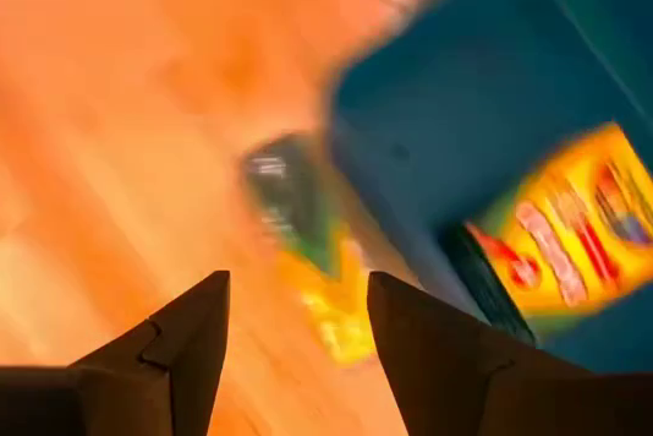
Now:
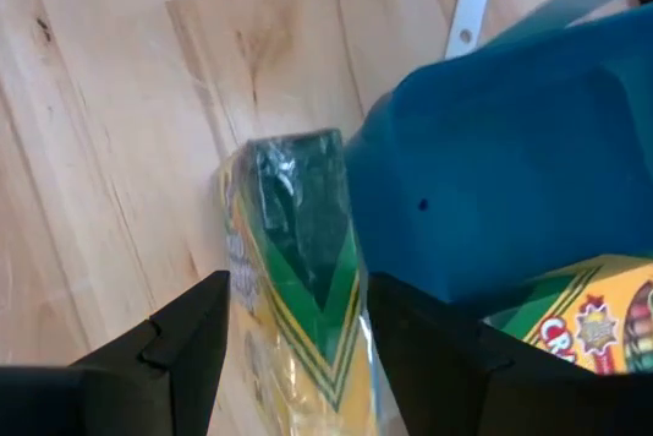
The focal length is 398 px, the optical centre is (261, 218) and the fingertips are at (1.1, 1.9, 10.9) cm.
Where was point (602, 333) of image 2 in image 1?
[575, 208]
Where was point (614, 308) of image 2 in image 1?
[581, 185]
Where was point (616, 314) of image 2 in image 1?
[584, 190]
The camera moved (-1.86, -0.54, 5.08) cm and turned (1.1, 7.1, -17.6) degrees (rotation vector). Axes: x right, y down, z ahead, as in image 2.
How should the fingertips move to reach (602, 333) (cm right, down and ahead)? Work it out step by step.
Same point in image 1: (575, 208)
Lens distortion: small
Without the rotation = (575, 208) rotated by (-1.1, -7.1, 17.6) degrees = (491, 297)
Disparity in x = 491 - 602 = -111 px
Pixels from centre = 491 - 261 = 230 px
Depth = (focal length * move right - pixels from centre * move ahead) / disparity = (398 * (-1.86) - 230 * 5.08) / (-111) = (-740.28 - 1168.4) / (-111) = -1908.68 / (-111) = 17.2 cm
Right of the camera: about 14.9 cm
Down from the camera: about 5.0 cm
Offset = (right, down, depth) - fingertips = (14.9, 5.0, 17.2) - (1.1, 1.9, 10.9) = (13.8, 3.1, 6.3) cm
If I closed now, would that point be between the fingertips? no
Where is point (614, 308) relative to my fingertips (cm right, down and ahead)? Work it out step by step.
Same point in image 1: (581, 185)
Lens distortion: small
Without the rotation = (581, 185) rotated by (-1.1, -7.1, 17.6) degrees = (502, 278)
Disparity in x = 502 - 614 = -112 px
Pixels from centre = 502 - 261 = 241 px
Depth = (focal length * move right - pixels from centre * move ahead) / disparity = (398 * (-1.86) - 241 * 5.08) / (-112) = (-740.28 - 1224.28) / (-112) = -1964.56 / (-112) = 17.5 cm
Right of the camera: about 15.7 cm
Down from the camera: about 4.0 cm
Offset = (right, down, depth) - fingertips = (15.7, 4.0, 17.5) - (1.1, 1.9, 10.9) = (14.6, 2.1, 6.6) cm
If I closed now, would that point be between the fingertips? no
